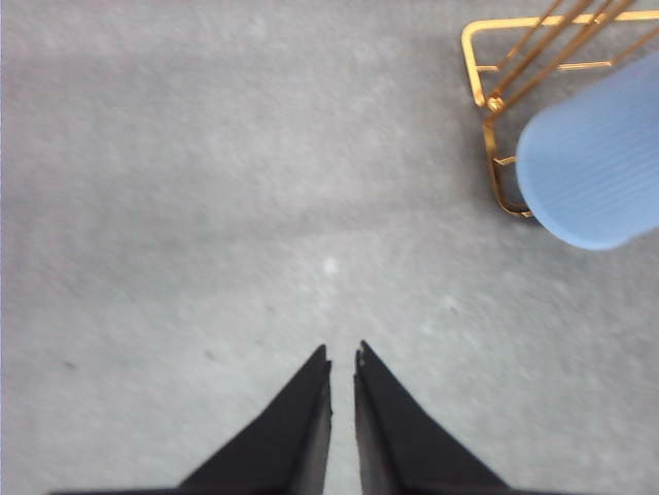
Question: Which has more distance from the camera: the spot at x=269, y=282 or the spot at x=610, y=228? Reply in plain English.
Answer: When the spot at x=610, y=228 and the spot at x=269, y=282 are compared by camera distance, the farther is the spot at x=269, y=282.

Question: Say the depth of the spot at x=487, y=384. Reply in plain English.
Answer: The distance between the lens and the spot at x=487, y=384 is 0.286 metres.

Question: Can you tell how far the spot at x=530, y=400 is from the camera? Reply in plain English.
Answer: In this image, the depth of the spot at x=530, y=400 is roughly 0.288 metres.

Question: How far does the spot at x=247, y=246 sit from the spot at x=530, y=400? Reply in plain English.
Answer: Measured point to point, the spot at x=530, y=400 and the spot at x=247, y=246 are 0.196 metres apart.

